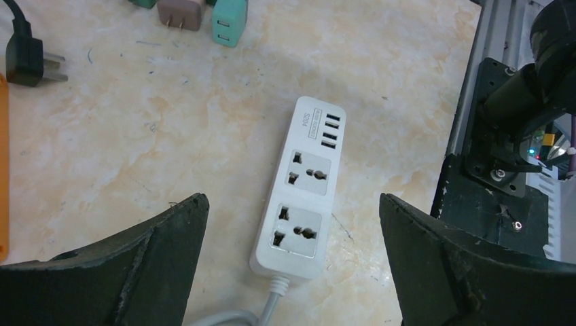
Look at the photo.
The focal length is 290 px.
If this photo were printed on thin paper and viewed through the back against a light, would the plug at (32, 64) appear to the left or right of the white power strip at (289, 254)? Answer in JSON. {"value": "right"}
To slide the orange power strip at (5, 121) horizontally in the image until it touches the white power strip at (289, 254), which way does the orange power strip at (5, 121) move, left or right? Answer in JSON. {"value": "right"}
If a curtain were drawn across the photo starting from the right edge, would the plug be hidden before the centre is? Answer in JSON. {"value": "no"}
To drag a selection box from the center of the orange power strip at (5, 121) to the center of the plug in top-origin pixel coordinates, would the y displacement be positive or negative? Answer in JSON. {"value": "negative"}
